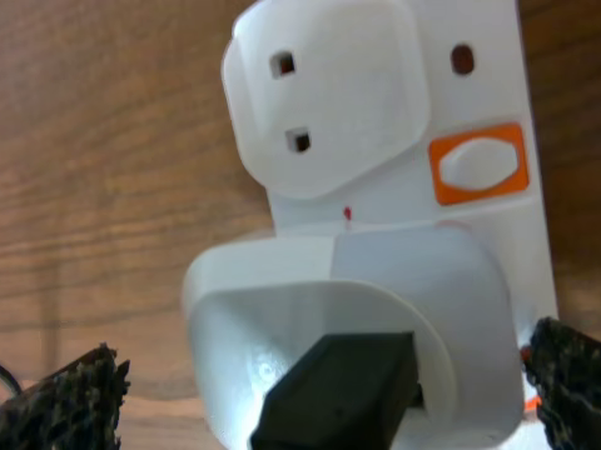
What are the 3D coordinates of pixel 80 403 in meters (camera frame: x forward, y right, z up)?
(0.083, -0.045, -0.036)

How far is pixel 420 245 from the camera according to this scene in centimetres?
7.1

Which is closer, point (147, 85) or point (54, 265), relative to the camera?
point (147, 85)

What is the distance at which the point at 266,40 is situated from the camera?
0.316 ft

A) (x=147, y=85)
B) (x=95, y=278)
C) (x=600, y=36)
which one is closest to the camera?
(x=600, y=36)

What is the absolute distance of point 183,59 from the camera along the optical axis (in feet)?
0.45

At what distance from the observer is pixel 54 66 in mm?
158

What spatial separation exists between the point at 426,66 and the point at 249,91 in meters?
0.04

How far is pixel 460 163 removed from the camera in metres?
0.09

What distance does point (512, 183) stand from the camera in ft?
0.30

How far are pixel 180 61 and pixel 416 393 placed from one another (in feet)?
0.41

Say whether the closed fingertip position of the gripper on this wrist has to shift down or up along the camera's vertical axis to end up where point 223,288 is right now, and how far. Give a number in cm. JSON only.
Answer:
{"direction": "up", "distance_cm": 2.2}

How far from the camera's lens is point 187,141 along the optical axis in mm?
143

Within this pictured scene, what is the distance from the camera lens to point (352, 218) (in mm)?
100

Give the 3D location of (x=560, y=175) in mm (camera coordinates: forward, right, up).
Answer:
(105, 68, 13)

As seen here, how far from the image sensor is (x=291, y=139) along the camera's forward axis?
0.10 m

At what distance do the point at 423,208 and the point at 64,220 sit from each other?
15.0cm

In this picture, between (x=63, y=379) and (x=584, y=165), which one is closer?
(x=63, y=379)

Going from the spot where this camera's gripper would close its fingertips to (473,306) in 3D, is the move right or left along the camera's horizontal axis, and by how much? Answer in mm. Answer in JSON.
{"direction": "right", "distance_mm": 27}

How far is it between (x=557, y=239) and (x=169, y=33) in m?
0.14

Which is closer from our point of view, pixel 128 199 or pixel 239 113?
pixel 239 113

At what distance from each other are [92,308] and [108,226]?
4.0 cm

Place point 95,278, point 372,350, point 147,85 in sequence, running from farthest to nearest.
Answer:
1. point 95,278
2. point 147,85
3. point 372,350

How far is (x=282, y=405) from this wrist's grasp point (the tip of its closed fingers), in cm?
4.7

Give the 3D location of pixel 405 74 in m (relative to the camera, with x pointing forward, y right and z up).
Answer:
(0.086, 0.022, 0.032)

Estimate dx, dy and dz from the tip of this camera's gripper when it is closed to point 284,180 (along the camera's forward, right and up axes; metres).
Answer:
(0.006, -0.005, 0.045)

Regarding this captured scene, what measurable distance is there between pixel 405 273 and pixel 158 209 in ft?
0.37
